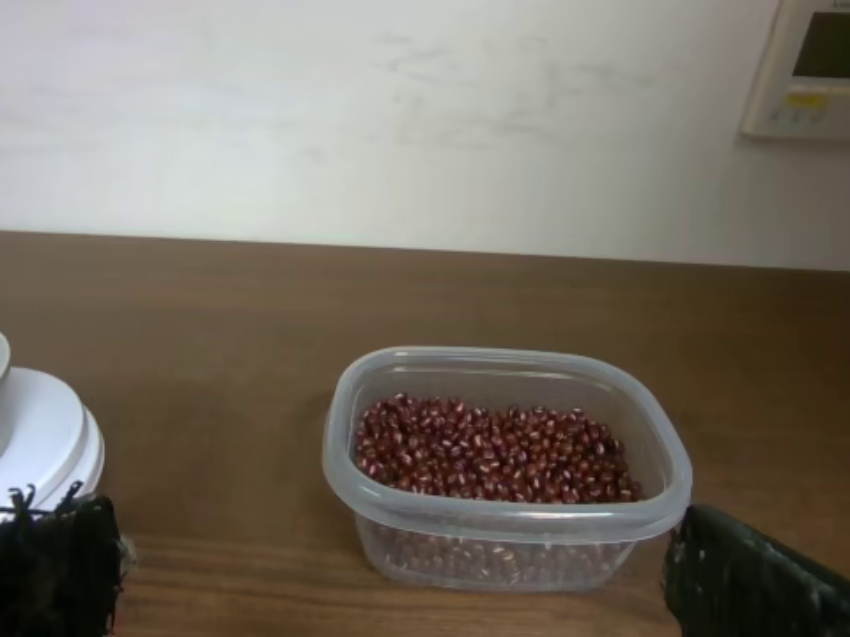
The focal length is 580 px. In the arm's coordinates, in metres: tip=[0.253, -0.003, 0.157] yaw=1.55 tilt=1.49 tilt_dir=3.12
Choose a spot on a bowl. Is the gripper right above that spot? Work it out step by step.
Bowl: at (475, 545)
Spot straight below the gripper: below the picture
Gap right in the picture: about 0.034 m
Gap up in the picture: about 0.097 m
Picture right, in the arm's axes = (cos(yaw), sin(yaw)) = (cos(1.55), sin(1.55)) = (0.021, 1.000)
Picture up, in the arm's axes = (-sin(yaw), cos(yaw)) = (-1.000, 0.021)
Move = gap right * picture right + gap up * picture up = 0.034 * (0.021, 1.000) + 0.097 * (-1.000, 0.021) = (-0.096, 0.036) m
Target = tip + move = (0.253, -0.003) + (-0.096, 0.036) = (0.157, 0.033) m
Distance to move = sqrt((-0.096)^2 + 0.036^2) = 0.103 m
Lined up (within 0.02 m)? 0.103 >= 0.02, so no
